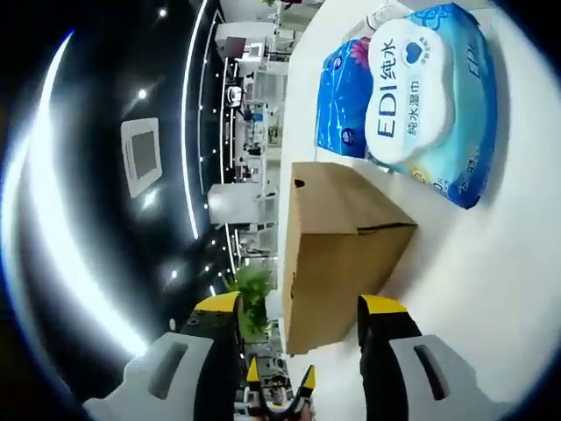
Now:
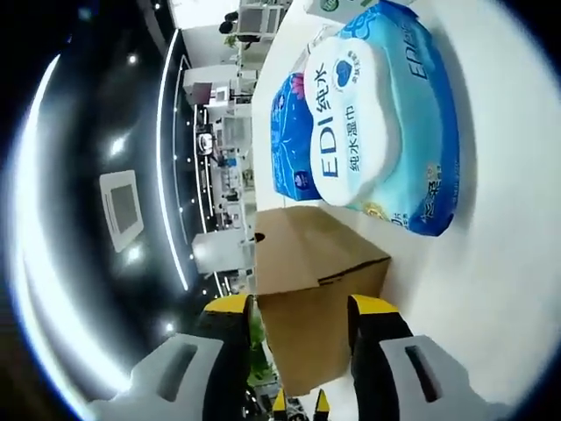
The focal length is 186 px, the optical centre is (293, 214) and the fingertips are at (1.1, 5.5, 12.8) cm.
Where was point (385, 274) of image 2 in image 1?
[408, 241]
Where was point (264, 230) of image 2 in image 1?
[303, 178]
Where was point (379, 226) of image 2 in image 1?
[412, 193]
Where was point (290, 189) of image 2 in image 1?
[334, 144]
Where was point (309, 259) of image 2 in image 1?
[346, 209]
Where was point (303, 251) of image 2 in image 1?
[344, 200]
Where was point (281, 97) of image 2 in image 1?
[338, 59]
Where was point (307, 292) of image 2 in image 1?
[342, 238]
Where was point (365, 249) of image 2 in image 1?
[396, 213]
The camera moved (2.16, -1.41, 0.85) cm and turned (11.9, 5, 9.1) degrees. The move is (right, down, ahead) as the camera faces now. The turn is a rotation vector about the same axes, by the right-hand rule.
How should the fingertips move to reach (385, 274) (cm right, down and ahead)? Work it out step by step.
Match in image 1: (408, 241)
Lens distortion: too large to triangulate
Estimated depth ≈ 14.7 cm
Right of the camera ≈ 8.3 cm
Down from the camera ≈ 5.5 cm
Offset = (right, down, depth) − fingertips = (8.3, 5.5, 14.7) − (1.1, 5.5, 12.8) = (7.2, 0.0, 1.9) cm
Would the fingertips close on that exact spot? no
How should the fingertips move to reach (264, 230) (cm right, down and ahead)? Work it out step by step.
Match in image 1: (303, 178)
Lens distortion: small
Without the rotation = (303, 178) rotated by (-11.9, -5, -9.1) degrees = (284, 217)
Disparity in x = 284 − 264 = 20 px
Pixels from centre = 284 − 293 = -9 px
Depth = (focal length × move right − pixels from centre × move ahead) / disparity = (186 × 2.16 − (-9) × 0.85) / 20 = (401.76 − (-7.65)) / 20 = 409.41 / 20 = 20.5 cm
Right of the camera = (x − centre x) × depth / focal length = (264 − 293) × 20.5 / 186 = -3.2 cm
Down from the camera = (y − centre y) × depth / focal length = (230 − 214) × 20.5 / 186 = 1.8 cm
Offset = (right, down, depth) − fingertips = (-3.2, 1.8, 20.5) − (1.1, 5.5, 12.8) = (-4.3, -3.7, 7.7) cm
Would the fingertips close on that exact spot? no
